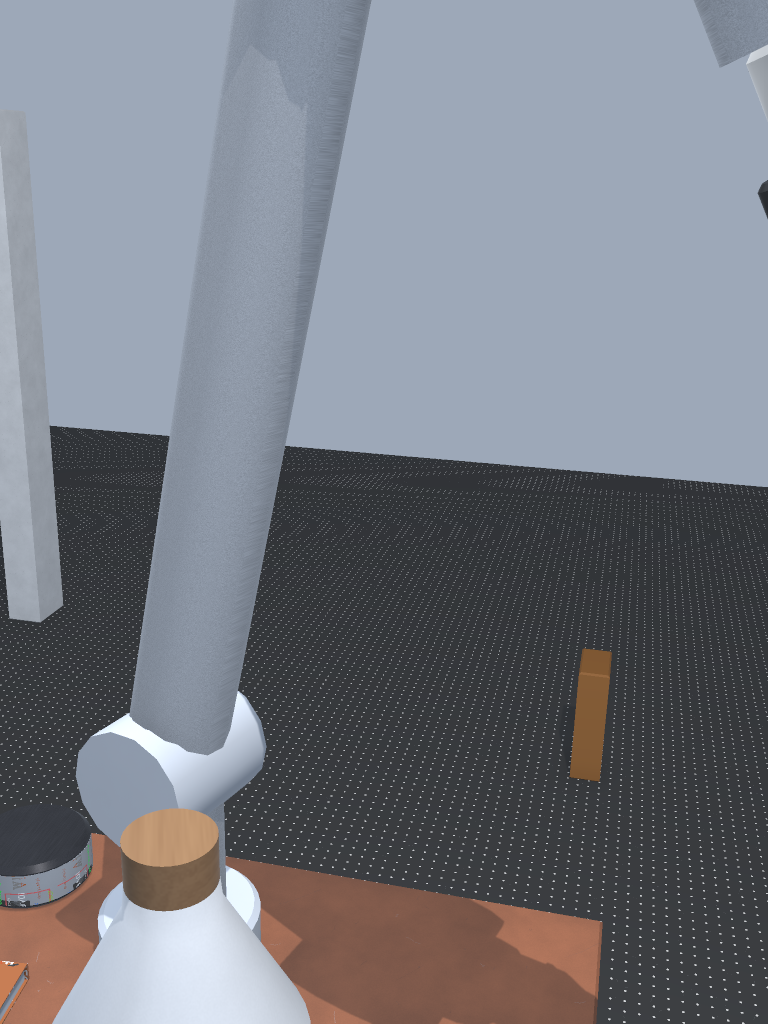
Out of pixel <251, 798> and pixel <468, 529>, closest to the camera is pixel <251, 798>.
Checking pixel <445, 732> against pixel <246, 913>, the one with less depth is pixel <246, 913>.
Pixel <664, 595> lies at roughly 12 feet from the camera.
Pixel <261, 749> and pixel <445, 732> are 7 feet apart.
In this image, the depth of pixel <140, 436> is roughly 18 feet.
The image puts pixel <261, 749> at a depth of 2 feet.
